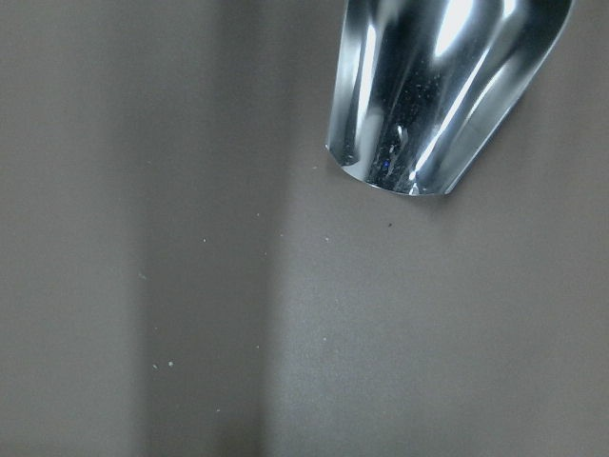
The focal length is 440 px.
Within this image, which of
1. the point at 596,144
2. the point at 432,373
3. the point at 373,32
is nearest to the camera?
the point at 373,32

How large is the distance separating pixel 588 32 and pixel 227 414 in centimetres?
30.9

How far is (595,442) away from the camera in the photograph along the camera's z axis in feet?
0.899

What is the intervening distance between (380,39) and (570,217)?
0.480 ft

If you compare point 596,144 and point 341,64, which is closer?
point 341,64

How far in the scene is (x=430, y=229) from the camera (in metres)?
0.257

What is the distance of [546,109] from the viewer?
0.238 m

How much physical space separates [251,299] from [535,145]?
18.7 cm

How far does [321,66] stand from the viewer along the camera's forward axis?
0.244 metres

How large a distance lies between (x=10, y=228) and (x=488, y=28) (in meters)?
0.300

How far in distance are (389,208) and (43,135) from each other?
0.213 meters

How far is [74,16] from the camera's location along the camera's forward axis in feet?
0.821

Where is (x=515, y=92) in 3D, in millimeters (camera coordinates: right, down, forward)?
(101, -65, 212)

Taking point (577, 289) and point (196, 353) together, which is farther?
point (196, 353)

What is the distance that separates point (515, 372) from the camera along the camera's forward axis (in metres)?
0.270

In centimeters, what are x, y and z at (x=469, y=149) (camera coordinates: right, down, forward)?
(8.3, -4.0, 22.4)

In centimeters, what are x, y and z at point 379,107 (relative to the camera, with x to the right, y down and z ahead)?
(3.8, -6.2, 22.7)

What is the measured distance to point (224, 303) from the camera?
278 millimetres

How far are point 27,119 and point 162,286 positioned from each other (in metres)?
0.129

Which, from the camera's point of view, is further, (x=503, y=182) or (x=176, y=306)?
(x=176, y=306)

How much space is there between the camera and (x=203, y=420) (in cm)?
29.6

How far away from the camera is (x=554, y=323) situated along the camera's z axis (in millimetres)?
261

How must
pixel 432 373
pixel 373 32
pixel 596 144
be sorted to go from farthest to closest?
pixel 432 373 → pixel 596 144 → pixel 373 32
